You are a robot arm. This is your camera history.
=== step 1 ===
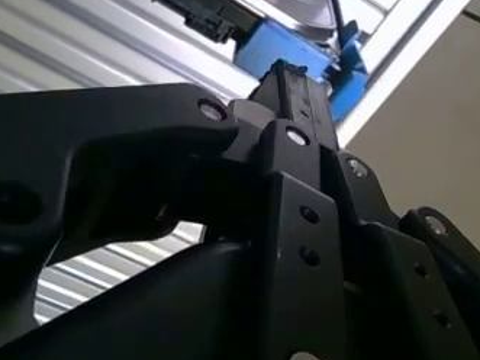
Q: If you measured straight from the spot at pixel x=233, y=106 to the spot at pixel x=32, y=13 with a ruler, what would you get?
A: 26.7 cm
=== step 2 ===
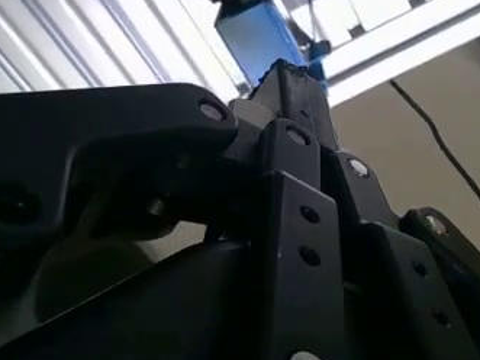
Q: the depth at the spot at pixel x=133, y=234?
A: 10.6 cm
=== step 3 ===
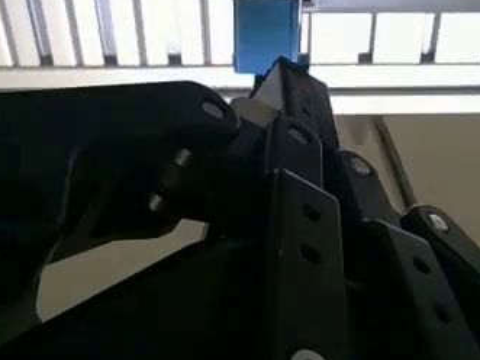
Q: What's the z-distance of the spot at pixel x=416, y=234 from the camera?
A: 11.4 cm
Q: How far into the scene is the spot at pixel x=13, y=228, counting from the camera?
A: 7.2 cm
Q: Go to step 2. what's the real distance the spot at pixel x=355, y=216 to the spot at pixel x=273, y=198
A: 2.1 cm
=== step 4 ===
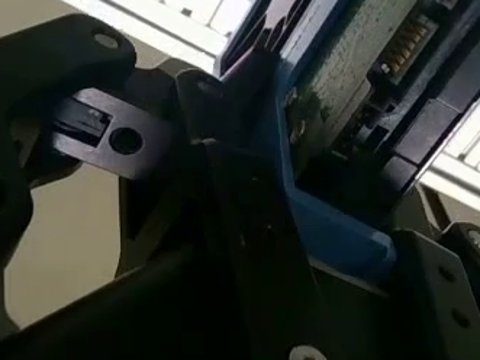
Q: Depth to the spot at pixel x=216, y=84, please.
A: 12.4 cm
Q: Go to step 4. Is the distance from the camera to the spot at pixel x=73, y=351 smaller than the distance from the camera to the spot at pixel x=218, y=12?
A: yes
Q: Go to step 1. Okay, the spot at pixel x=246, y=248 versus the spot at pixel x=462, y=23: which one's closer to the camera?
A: the spot at pixel x=246, y=248
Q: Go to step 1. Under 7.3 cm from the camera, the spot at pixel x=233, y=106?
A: no
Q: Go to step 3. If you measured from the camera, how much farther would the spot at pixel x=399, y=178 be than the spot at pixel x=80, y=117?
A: 54.0 cm
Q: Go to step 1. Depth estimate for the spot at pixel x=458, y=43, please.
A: 120.2 cm
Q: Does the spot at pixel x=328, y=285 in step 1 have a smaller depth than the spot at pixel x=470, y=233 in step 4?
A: yes
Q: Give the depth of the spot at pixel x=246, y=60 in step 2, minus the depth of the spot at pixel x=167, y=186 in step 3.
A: 7.4 cm
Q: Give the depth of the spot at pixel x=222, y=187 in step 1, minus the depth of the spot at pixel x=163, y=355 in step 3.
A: 4.3 cm
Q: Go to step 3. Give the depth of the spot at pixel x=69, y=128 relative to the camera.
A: 9.1 cm
